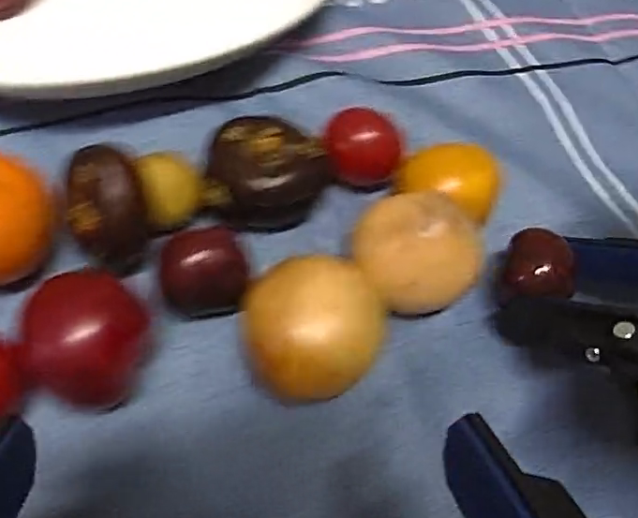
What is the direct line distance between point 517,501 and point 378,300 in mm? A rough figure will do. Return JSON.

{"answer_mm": 100}

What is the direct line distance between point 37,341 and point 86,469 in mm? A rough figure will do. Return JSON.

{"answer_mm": 44}

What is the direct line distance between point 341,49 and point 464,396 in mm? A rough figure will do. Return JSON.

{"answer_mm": 167}

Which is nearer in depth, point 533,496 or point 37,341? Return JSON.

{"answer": "point 533,496"}

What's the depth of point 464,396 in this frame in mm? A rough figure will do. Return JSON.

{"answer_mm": 192}

